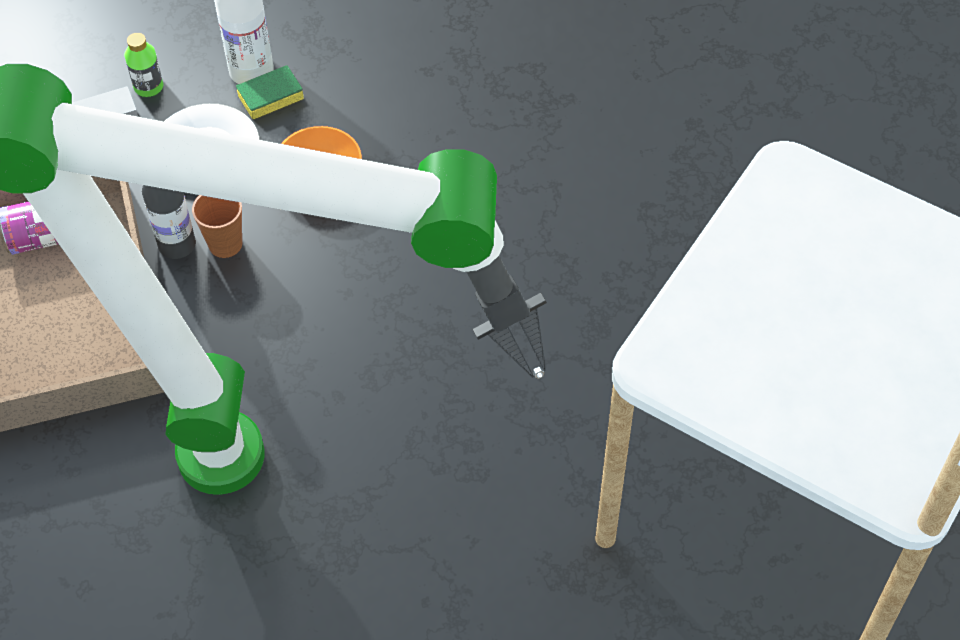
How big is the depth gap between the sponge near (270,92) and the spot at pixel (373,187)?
0.86 m
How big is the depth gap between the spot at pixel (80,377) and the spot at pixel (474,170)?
0.54 m
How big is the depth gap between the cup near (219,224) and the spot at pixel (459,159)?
0.68 m
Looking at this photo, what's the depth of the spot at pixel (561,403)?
2.40 m
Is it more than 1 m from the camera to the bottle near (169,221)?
Yep
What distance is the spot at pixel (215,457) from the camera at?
2.28 m
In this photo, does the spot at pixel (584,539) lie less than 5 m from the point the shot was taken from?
Yep
